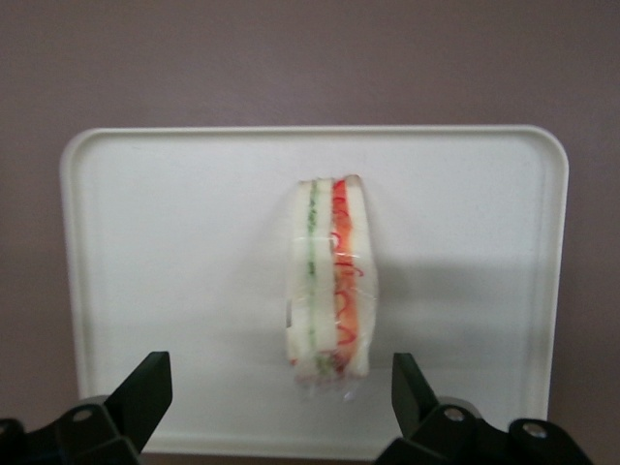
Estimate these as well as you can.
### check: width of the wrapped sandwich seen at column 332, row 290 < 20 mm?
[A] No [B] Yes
[A] No

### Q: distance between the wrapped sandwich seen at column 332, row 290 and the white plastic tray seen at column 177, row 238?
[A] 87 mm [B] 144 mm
[B] 144 mm

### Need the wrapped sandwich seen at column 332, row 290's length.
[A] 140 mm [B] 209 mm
[A] 140 mm

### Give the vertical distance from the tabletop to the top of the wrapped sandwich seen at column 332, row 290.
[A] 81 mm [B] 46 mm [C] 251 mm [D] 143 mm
[A] 81 mm

